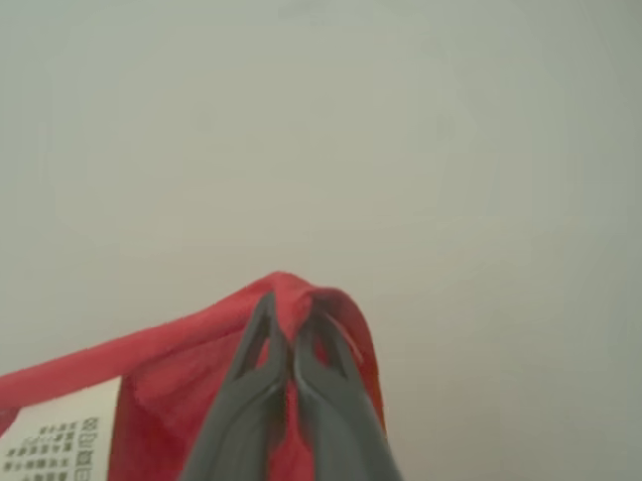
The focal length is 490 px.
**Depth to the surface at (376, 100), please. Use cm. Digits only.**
28.8

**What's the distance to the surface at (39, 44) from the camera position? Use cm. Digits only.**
30.8

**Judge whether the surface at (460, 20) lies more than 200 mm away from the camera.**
yes

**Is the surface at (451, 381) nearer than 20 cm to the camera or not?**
no

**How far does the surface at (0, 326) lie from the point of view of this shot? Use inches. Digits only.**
12.7

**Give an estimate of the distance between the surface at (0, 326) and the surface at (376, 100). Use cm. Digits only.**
28.9

